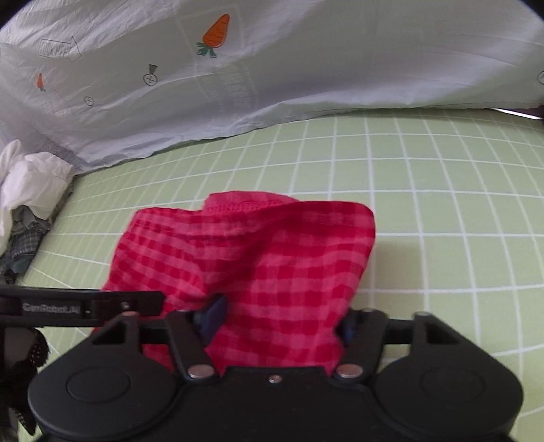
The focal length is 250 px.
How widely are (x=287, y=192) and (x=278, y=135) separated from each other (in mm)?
112

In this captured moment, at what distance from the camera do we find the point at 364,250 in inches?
4.82

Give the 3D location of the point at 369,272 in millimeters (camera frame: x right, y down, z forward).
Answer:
(66, 27, 172)

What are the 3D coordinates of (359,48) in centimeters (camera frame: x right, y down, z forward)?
(9.3, -21.4, 21.9)

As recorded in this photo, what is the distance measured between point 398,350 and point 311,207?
9.7cm

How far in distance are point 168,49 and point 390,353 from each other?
0.412 metres

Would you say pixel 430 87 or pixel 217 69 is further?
pixel 217 69

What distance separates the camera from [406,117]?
0.267 metres

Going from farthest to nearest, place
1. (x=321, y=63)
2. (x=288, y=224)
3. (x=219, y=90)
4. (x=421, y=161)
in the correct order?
(x=219, y=90), (x=321, y=63), (x=421, y=161), (x=288, y=224)

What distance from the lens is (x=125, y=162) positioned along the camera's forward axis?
45.0cm

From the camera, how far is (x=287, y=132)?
0.313 meters

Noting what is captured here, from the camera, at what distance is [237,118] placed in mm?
351

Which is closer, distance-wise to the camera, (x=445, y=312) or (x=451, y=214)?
(x=445, y=312)

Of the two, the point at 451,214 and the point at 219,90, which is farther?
the point at 219,90

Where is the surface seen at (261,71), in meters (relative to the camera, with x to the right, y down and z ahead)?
(-0.022, -0.213, 0.277)

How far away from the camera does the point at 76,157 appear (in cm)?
52.3

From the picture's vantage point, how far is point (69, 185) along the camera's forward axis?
50.5 centimetres

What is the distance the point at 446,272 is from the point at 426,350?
0.123 meters

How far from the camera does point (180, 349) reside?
6.4 cm

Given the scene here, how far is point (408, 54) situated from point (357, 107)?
0.333 ft

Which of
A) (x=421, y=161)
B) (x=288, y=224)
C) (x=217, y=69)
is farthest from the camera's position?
(x=217, y=69)

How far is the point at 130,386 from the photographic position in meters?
0.044

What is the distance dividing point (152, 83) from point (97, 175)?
31.0 cm
